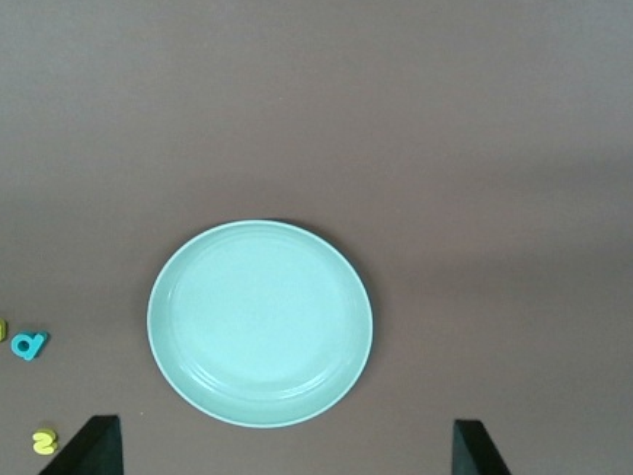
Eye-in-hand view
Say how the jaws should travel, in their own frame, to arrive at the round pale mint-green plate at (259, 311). Left: 5.0 centimeters, down: 5.7 centimeters, forward: 34.6 centimeters
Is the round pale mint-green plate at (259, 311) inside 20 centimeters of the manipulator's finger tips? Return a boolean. False
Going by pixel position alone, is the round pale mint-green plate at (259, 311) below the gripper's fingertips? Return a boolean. False
